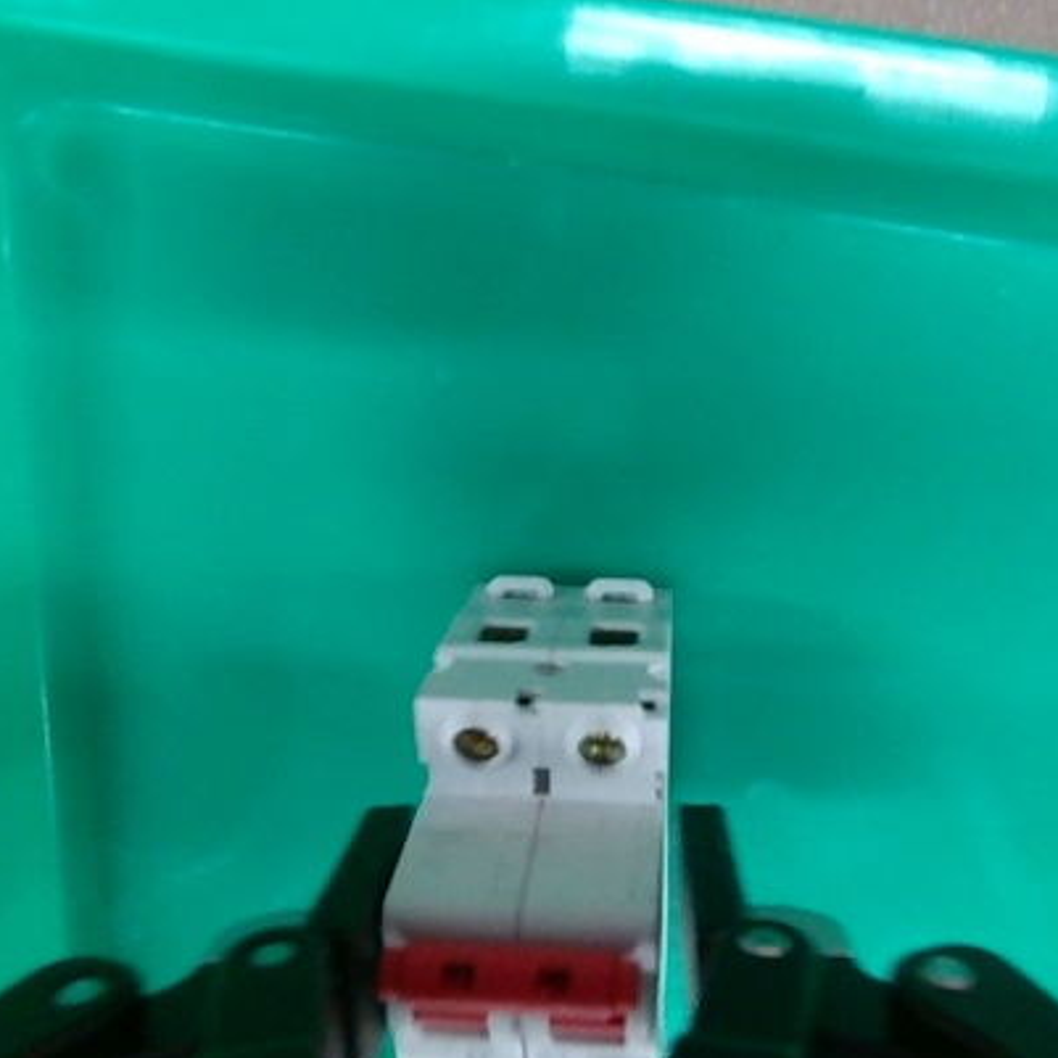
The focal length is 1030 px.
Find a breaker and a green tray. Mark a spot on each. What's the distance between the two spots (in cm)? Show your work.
Breaker: pixel (518, 985), depth ≈ 12.6 cm
Green tray: pixel (238, 299), depth ≈ 16.8 cm
Gap in the image plane ≈ 10.5 cm
Depth gap = 16.8 - 12.6 = 4.2 cm
Total distance = √(gap in the image plane² + depth gap²) = √(10.5² + 4.2²) = 11.3 cm
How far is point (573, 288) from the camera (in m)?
0.163
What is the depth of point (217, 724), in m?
0.198
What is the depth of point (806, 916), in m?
0.126
